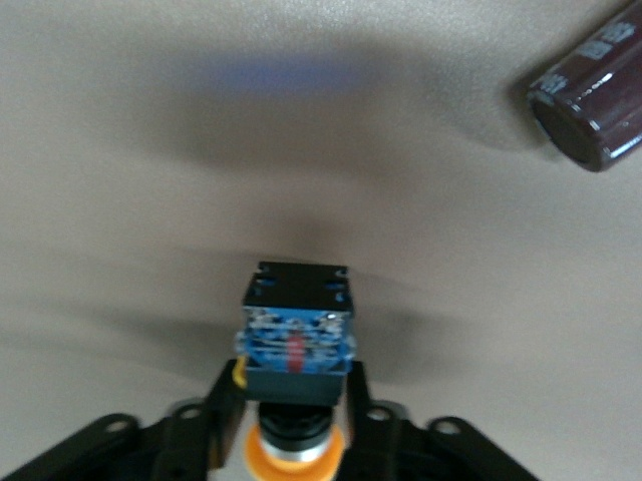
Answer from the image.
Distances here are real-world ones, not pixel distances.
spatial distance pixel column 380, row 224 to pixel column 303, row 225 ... 0.026 m.
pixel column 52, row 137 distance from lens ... 0.123 m.
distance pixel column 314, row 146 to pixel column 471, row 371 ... 0.111 m.
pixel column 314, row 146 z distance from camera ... 0.122 m.
